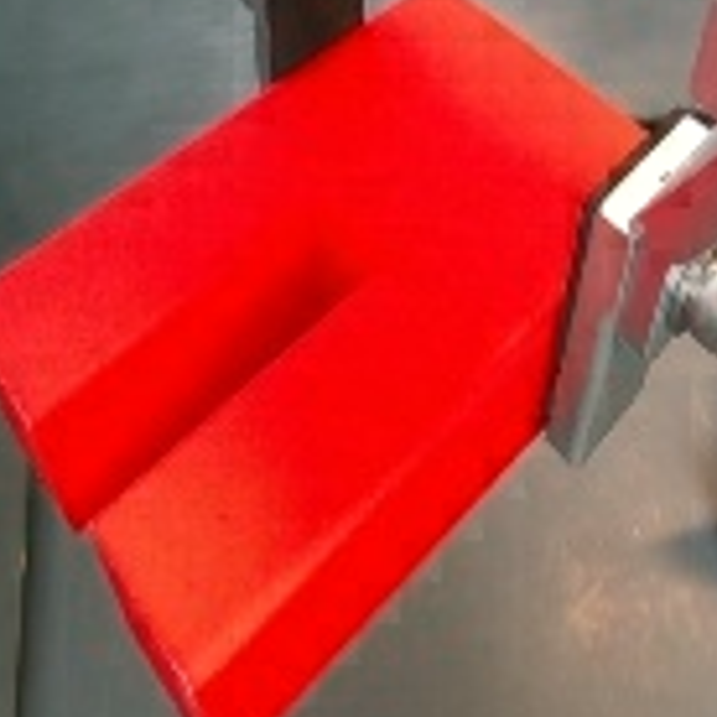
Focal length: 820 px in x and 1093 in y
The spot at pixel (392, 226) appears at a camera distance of 140 mm.
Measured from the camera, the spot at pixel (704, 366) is 274 mm away.
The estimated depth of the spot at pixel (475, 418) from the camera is 125 mm.
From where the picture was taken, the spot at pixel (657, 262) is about 112 mm away.
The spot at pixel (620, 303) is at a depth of 118 mm.
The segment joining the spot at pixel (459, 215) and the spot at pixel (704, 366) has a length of 168 mm.
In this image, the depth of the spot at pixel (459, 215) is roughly 141 mm.
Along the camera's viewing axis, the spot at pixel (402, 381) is 123 mm out.
